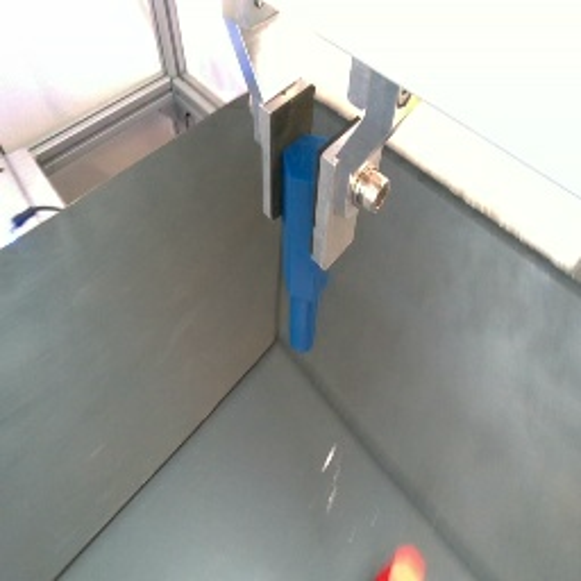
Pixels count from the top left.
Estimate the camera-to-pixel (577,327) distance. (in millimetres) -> 282
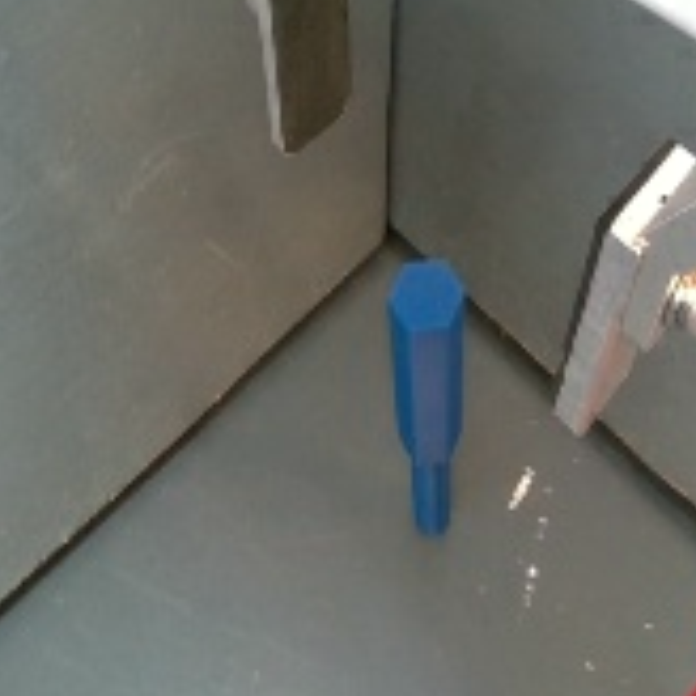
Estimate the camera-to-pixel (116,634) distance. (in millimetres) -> 261
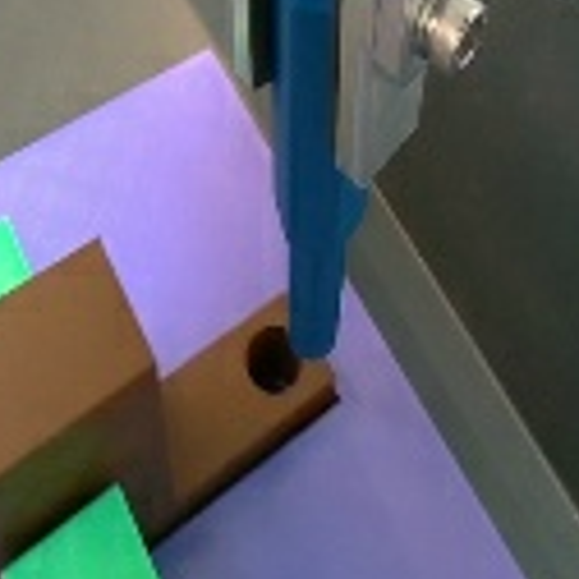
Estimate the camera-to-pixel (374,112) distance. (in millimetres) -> 137
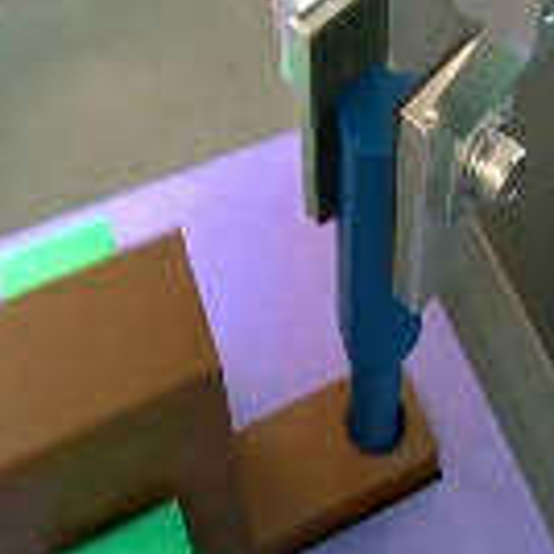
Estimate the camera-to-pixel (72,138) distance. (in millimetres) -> 366
